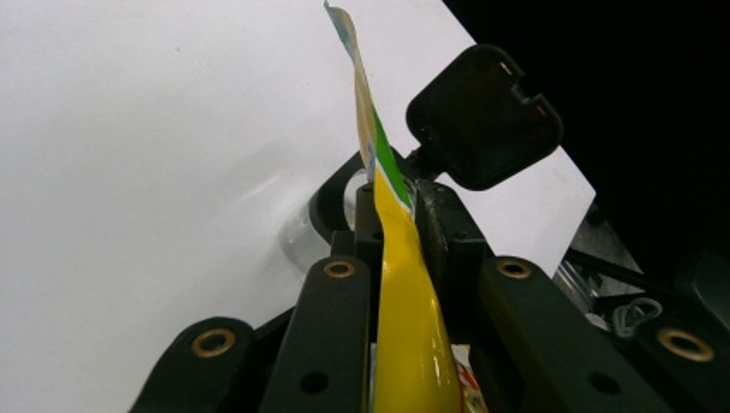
| viewer distance to point <83, 315> | 0.207 metres |
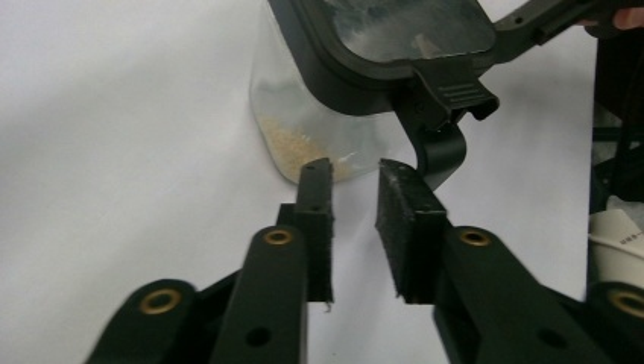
| viewer distance to point <271, 240> | 0.073 metres |
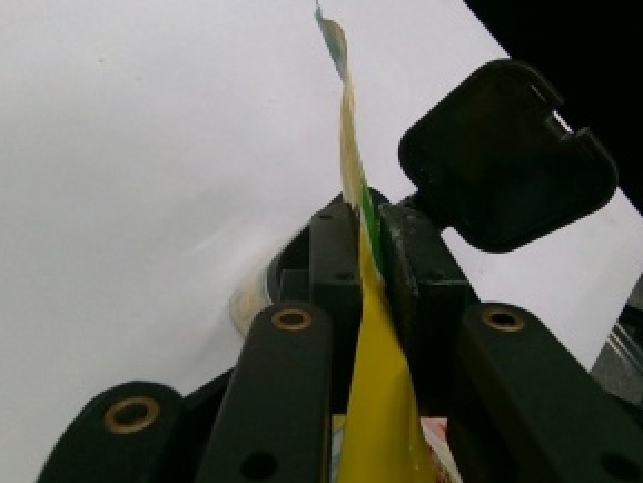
| viewer distance to point <434, 403> | 0.087 metres |
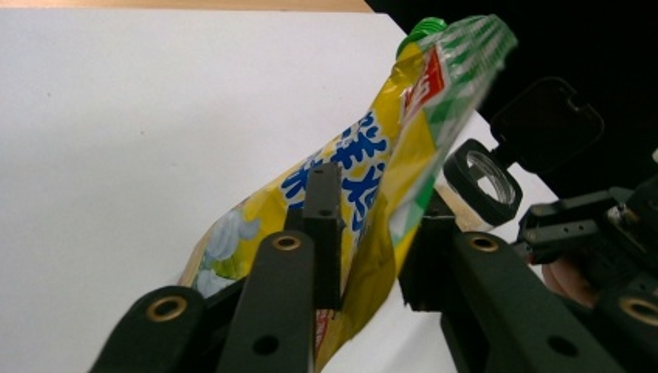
| viewer distance to point <649, 209> | 0.196 metres |
